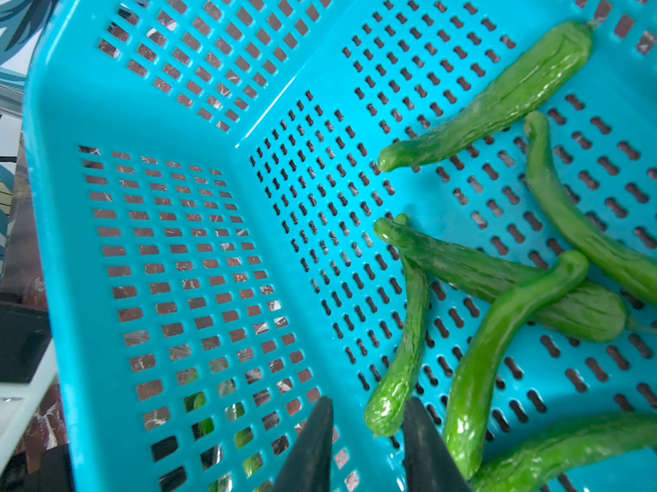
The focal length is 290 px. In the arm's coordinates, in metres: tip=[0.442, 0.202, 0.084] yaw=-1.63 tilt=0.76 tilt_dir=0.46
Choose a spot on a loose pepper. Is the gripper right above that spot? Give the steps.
Loose pepper: pixel (402, 350)
Spot straight below the gripper: (410, 378)
Error right in the picture ≈ -0.003 m
Error up in the picture ≈ 0.012 m
Picture right, in the arm's axes = (cos(yaw), sin(yaw)) = (cos(-1.63), sin(-1.63)) = (-0.059, -0.998)
Picture up, in the arm's axes = (-sin(yaw), cos(yaw)) = (0.998, -0.059)
Move = error right * picture right + error up * picture up = -0.003 * (-0.059, -0.998) + 0.012 * (0.998, -0.059) = (0.012, 0.002) m
Target = tip + move = (0.442, 0.202) + (0.012, 0.002) = (0.454, 0.204) m
Length of the move = sqrt(0.012^2 + 0.002^2) = 0.012 m
Lined up (within 0.02 m)? 0.012 < 0.02, so yes
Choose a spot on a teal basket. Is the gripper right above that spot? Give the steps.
Teal basket: pixel (146, 103)
Spot straight below the gripper: (410, 378)
Error right in the picture ≈ -0.153 m
Error up in the picture ≈ 0.147 m
Picture right, in the arm's axes = (cos(yaw), sin(yaw)) = (cos(-1.63), sin(-1.63)) = (-0.059, -0.998)
Picture up, in the arm's axes = (-sin(yaw), cos(yaw)) = (0.998, -0.059)
Move = error right * picture right + error up * picture up = -0.153 * (-0.059, -0.998) + 0.147 * (0.998, -0.059) = (0.156, 0.144) m
Target = tip + move = (0.442, 0.202) + (0.156, 0.144) = (0.598, 0.346) m
Length of the move = sqrt(0.156^2 + 0.144^2) = 0.212 m
Lined up (within 0.02 m)? 0.212 >= 0.02, so no
